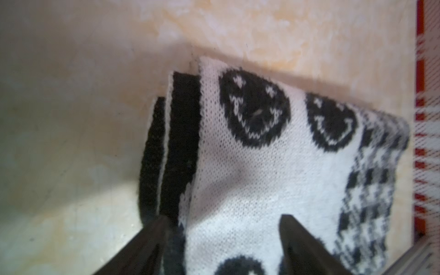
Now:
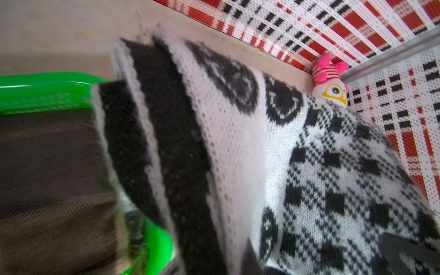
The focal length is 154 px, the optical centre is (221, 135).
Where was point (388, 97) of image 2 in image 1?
out of view
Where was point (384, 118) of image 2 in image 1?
out of view
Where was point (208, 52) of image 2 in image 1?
moved
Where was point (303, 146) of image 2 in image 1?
moved
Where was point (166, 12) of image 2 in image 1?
out of view
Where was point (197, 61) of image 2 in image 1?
moved
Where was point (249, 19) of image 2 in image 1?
out of view
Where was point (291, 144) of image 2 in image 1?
moved
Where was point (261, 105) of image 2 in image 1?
moved
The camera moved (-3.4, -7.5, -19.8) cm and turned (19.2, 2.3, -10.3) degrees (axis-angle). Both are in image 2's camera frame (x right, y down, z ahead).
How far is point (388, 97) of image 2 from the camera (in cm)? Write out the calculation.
In image 1: out of view, so can't triangulate
Depth ≈ 49.5 cm
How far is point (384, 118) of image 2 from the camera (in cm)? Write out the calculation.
In image 1: out of view, so can't triangulate
Depth ≈ 50.0 cm
